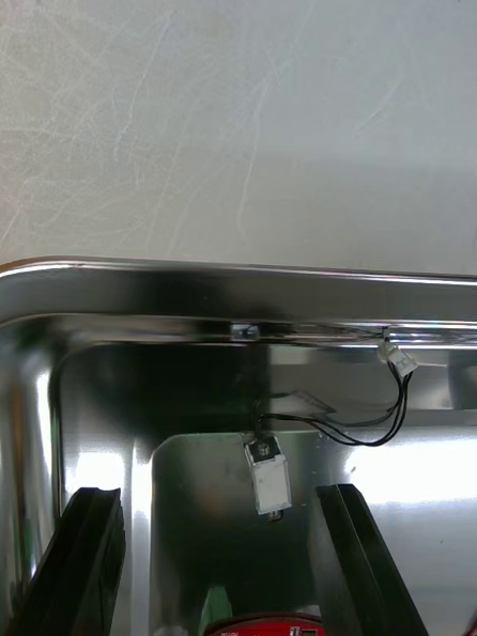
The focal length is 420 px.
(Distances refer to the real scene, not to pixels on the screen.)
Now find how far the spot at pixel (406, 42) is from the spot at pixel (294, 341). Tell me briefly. 9 cm
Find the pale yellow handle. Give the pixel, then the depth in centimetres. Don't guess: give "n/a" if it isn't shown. n/a
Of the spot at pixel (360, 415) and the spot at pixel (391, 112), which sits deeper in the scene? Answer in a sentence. The spot at pixel (360, 415) is further away.
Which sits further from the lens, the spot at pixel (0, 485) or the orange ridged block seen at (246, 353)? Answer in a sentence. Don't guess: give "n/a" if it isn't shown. n/a
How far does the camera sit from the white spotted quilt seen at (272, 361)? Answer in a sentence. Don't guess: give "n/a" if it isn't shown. n/a
